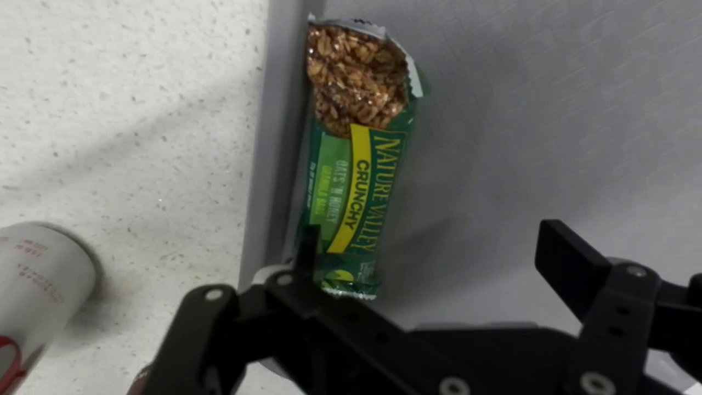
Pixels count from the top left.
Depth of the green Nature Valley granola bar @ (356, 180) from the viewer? Approx. 6.9 in
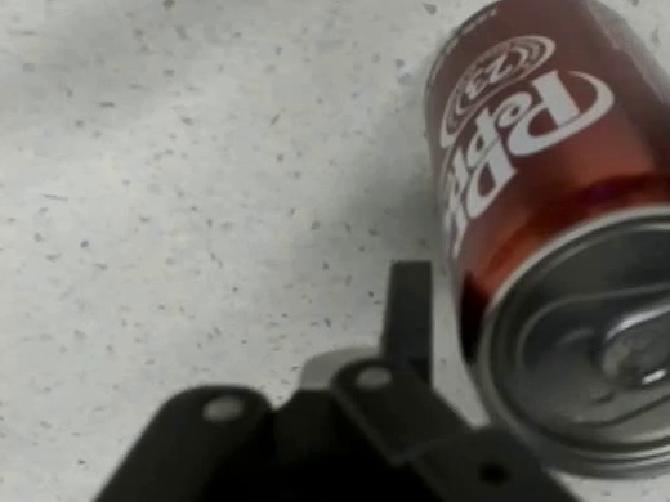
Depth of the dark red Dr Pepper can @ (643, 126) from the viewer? Approx. 5.9 in
